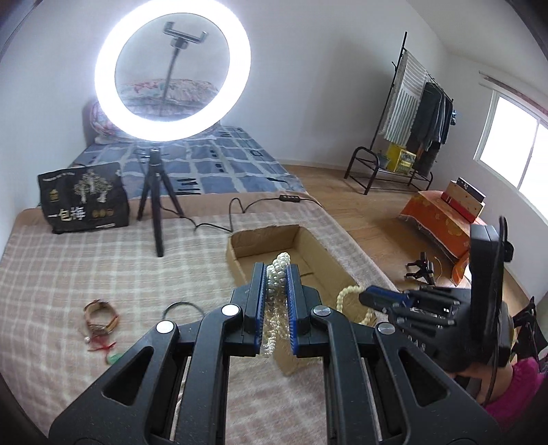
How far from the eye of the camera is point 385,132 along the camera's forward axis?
1627 mm

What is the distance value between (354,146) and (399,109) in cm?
68.1

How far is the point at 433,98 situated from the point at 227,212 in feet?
7.630

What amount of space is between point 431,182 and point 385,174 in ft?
2.684

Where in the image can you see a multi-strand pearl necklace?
(278, 274)

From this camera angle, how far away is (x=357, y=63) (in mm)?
1501

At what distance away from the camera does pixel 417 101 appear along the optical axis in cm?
155.0

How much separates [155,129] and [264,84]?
1415mm

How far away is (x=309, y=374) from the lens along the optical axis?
0.243 meters

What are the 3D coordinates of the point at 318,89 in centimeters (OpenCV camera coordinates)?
(38.3, -109.9, 157.5)

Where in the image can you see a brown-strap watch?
(100,317)

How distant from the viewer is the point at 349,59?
1.455m

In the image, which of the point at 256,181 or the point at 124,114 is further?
the point at 256,181

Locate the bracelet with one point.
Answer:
(346,298)

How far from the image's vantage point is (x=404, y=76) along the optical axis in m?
1.324

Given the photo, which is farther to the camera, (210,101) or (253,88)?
(253,88)

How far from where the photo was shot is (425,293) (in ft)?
0.570

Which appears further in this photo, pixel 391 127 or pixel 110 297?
pixel 391 127

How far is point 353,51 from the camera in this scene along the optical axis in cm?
141.4

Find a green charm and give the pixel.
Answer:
[112,357]

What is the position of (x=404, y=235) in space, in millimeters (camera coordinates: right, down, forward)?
(967, 143, 1360)
